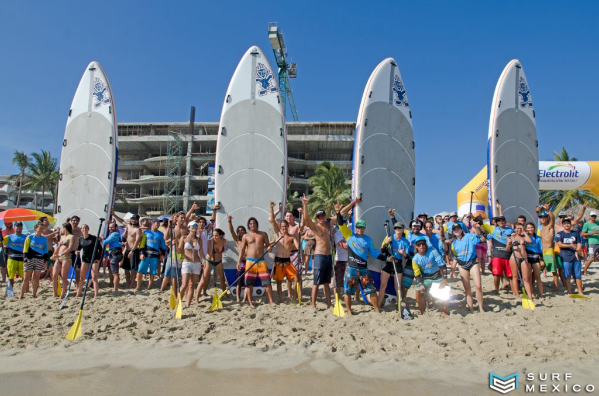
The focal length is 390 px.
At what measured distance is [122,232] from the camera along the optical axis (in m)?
10.7

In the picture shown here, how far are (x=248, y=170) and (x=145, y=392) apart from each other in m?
4.72

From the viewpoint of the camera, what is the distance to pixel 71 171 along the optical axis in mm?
8242

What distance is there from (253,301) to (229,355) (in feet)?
6.65

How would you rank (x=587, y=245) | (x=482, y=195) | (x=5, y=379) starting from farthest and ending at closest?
(x=482, y=195) > (x=587, y=245) > (x=5, y=379)

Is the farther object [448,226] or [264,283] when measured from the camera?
[448,226]

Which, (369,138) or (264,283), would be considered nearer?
(264,283)

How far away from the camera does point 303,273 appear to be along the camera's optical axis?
896 cm

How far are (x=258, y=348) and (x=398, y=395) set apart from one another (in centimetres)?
152

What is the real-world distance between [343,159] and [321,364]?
37.8m

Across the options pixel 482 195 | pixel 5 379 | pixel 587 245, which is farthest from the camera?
pixel 482 195

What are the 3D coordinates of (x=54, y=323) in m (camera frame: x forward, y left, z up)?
(4.82, 3.06, -1.58)

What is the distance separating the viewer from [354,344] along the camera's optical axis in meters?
4.04

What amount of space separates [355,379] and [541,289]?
391 centimetres

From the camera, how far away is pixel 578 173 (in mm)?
13961

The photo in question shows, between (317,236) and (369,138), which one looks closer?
(317,236)

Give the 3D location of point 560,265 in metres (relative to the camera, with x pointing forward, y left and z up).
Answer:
(5.88, -3.98, -1.03)

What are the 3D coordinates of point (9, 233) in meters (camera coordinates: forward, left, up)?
(7.19, 5.42, -0.67)

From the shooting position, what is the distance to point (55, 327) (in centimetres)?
468

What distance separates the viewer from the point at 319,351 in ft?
12.5

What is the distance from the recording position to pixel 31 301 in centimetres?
587

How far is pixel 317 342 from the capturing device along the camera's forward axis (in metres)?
4.10

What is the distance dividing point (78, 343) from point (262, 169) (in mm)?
4103
